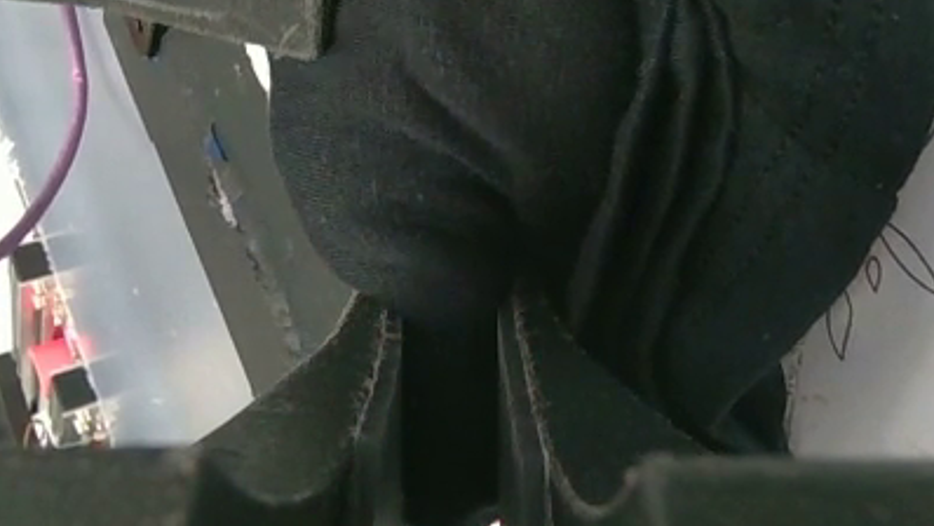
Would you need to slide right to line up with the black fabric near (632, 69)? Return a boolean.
True

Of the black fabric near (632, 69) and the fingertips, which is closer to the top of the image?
The black fabric near (632, 69)

